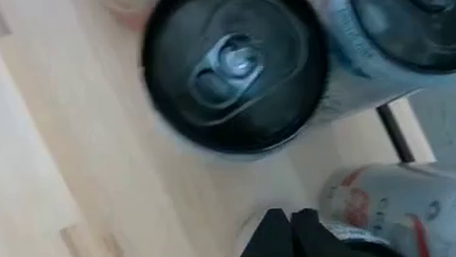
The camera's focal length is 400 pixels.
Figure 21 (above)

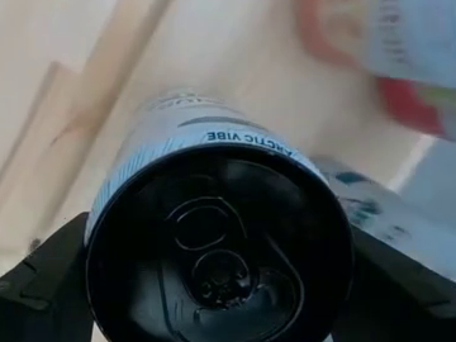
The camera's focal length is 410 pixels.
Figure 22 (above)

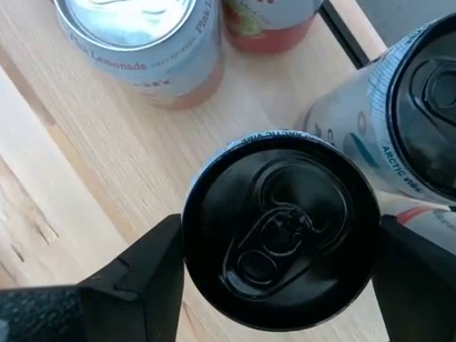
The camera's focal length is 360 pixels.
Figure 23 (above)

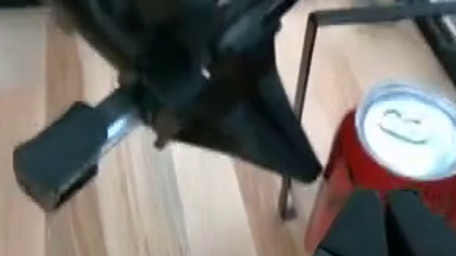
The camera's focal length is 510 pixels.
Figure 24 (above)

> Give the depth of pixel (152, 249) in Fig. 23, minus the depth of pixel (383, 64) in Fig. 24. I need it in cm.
-40.5 centimeters.
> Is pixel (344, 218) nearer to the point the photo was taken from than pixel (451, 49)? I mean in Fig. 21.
No.
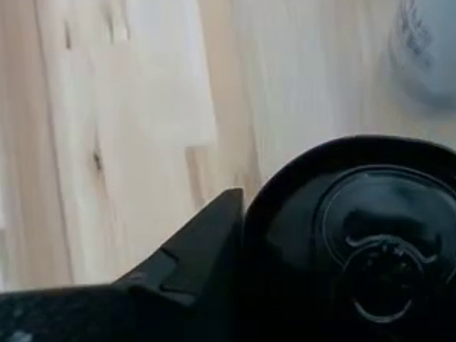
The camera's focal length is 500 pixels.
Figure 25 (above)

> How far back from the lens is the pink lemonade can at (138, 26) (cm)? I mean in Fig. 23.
13.7 centimeters.
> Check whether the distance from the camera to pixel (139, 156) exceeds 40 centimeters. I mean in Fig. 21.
No.
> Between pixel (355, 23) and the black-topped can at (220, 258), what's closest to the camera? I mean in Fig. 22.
The black-topped can at (220, 258).
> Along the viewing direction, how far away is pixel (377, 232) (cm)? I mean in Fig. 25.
8.4 centimeters.
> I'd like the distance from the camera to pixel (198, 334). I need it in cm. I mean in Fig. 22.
8.4 centimeters.
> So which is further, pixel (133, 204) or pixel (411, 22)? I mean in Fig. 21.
Pixel (133, 204).
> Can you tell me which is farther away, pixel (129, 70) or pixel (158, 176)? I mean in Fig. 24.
Pixel (158, 176).
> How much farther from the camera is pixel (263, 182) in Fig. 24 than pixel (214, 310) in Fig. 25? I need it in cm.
32.8 centimeters.
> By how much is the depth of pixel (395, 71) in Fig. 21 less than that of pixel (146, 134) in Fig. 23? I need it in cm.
13.8 centimeters.
